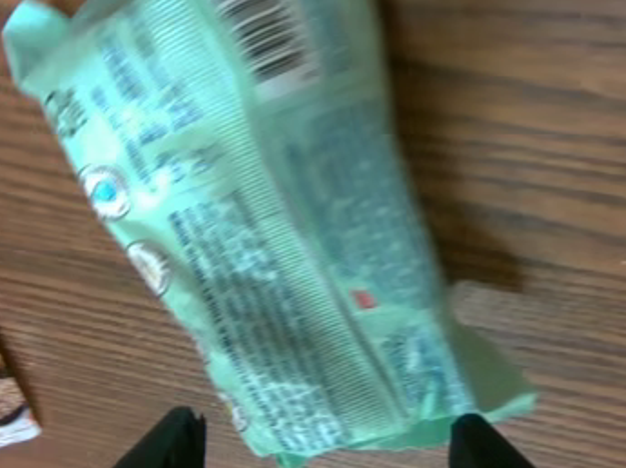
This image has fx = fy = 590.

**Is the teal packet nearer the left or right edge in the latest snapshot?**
Left

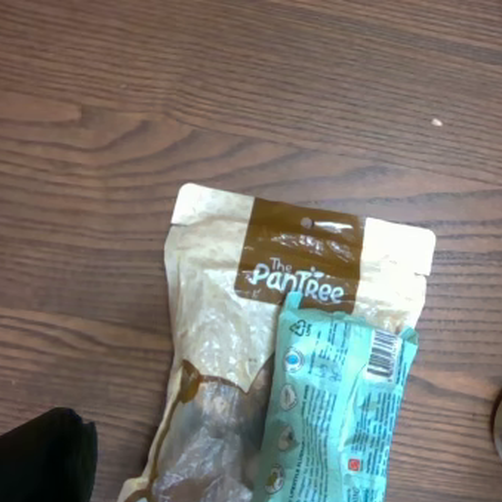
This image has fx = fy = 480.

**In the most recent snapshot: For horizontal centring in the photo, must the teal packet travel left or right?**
Left

